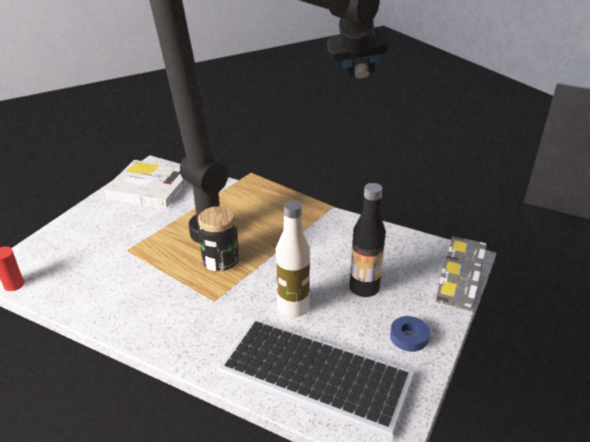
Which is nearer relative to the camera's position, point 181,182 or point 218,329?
point 218,329

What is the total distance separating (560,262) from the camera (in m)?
2.19

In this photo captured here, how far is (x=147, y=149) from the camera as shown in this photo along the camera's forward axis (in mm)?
2929

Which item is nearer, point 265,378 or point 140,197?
point 265,378

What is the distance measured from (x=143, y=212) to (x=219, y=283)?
12.77 inches

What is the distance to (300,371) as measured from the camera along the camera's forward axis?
0.94 m

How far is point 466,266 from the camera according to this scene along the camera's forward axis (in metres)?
1.06

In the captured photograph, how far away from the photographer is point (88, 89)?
3567 millimetres

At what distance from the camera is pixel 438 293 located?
107.7 centimetres

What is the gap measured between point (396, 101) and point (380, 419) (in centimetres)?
278.4

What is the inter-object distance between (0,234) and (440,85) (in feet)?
8.67

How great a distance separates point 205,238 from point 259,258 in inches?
5.39

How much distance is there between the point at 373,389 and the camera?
0.91 meters

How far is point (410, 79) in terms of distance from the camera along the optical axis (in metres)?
3.69

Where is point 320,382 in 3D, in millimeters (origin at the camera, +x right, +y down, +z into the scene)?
(41, 259, 916)

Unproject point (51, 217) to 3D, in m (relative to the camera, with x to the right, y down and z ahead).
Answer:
(-1.039, -0.014, 2.436)

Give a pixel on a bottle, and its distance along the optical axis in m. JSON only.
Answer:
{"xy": [293, 264], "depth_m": 0.984}

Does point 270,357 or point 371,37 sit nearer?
point 270,357
